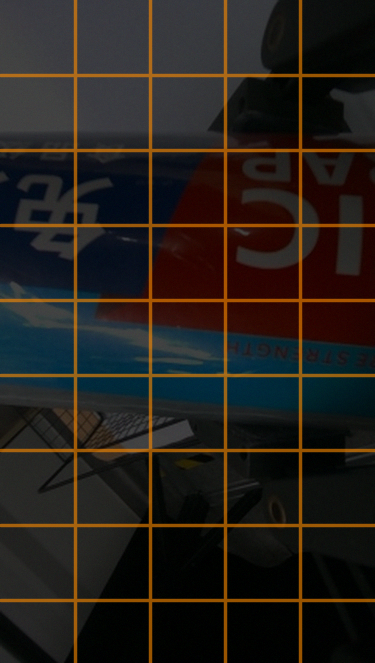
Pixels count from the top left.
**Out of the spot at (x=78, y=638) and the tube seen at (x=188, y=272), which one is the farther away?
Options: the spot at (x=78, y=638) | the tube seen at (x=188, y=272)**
the spot at (x=78, y=638)

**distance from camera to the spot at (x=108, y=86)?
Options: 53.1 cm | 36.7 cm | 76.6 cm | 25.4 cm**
25.4 cm

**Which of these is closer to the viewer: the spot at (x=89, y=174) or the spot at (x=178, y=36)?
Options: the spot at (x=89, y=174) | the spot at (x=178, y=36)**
the spot at (x=89, y=174)

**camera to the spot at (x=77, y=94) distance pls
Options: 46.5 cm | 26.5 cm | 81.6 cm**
26.5 cm

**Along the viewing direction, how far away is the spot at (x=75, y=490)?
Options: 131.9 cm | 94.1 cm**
131.9 cm

